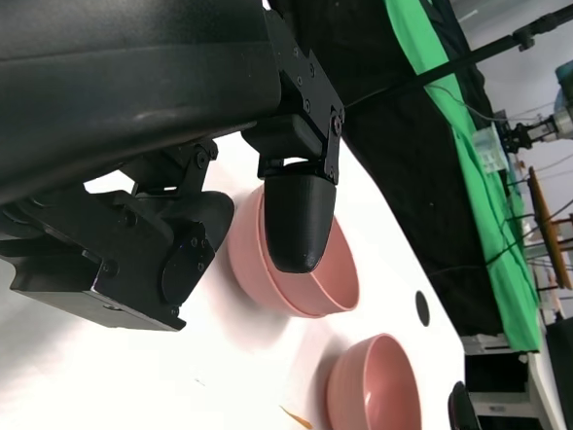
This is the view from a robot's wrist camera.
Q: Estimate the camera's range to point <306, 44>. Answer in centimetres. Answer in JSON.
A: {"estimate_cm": 86.2}
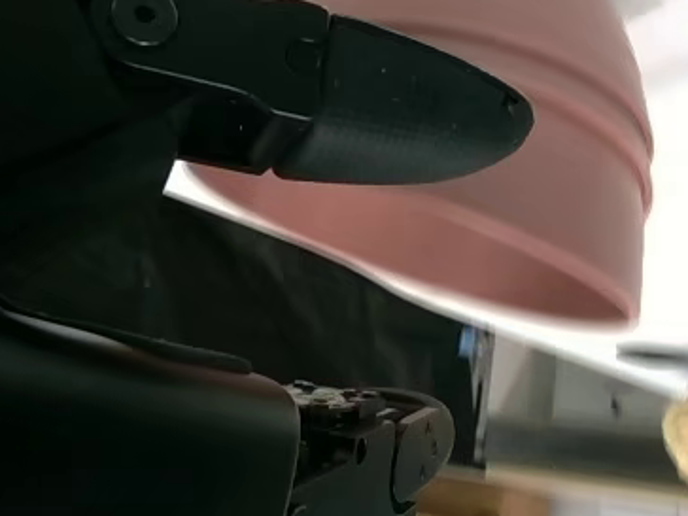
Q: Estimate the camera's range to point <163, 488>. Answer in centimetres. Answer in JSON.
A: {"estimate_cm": 8.1}
